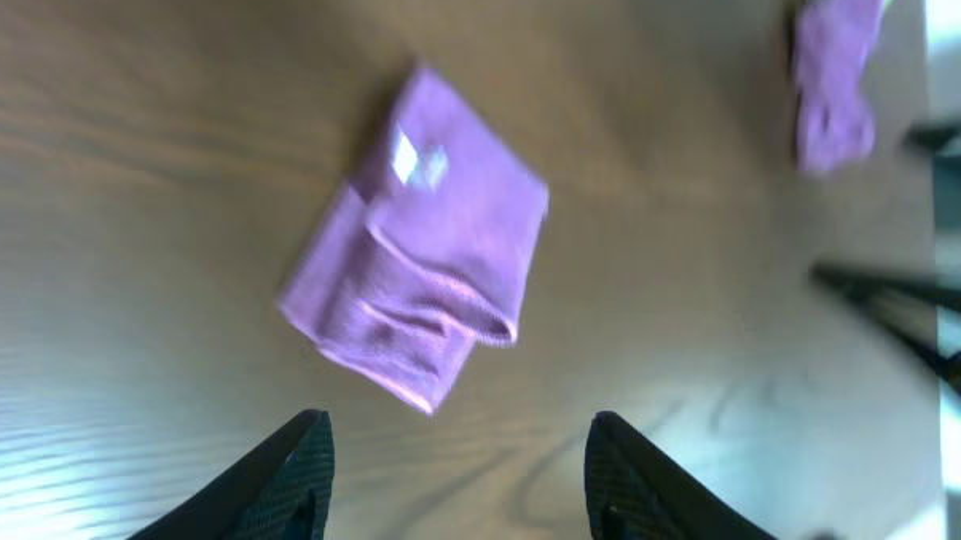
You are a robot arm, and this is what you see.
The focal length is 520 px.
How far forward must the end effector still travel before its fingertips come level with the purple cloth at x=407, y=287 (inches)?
6.9
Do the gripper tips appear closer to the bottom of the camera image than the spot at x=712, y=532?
no
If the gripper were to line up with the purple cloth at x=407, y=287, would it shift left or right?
left
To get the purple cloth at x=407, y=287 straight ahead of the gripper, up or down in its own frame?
down
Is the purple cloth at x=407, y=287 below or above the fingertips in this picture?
above
